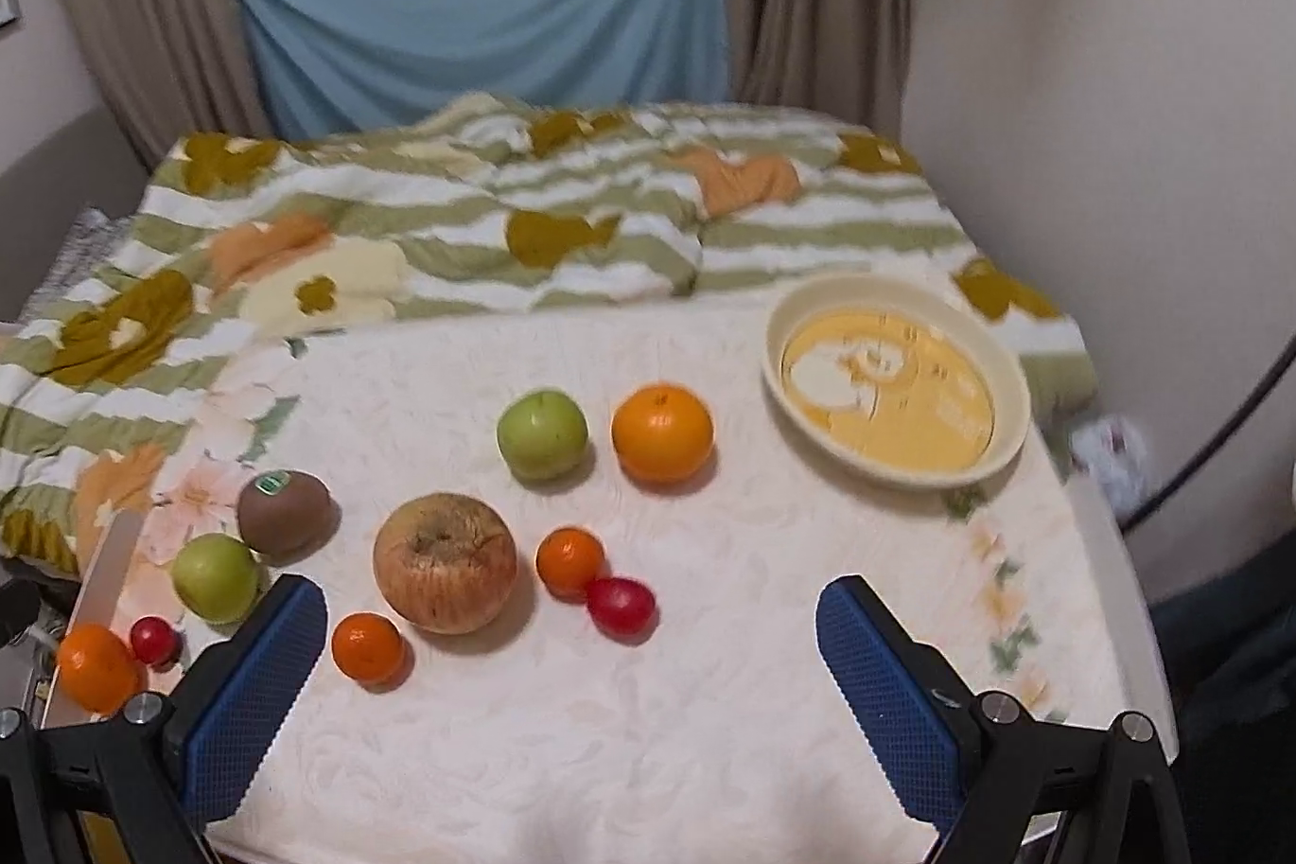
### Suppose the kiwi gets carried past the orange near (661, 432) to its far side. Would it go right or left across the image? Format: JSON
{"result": "right"}

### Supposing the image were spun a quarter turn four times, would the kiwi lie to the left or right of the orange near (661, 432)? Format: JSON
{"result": "left"}

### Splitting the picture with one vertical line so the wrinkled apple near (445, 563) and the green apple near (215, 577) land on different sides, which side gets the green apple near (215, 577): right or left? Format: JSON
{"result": "left"}

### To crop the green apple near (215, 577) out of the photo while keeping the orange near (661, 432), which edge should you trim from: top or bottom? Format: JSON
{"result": "bottom"}

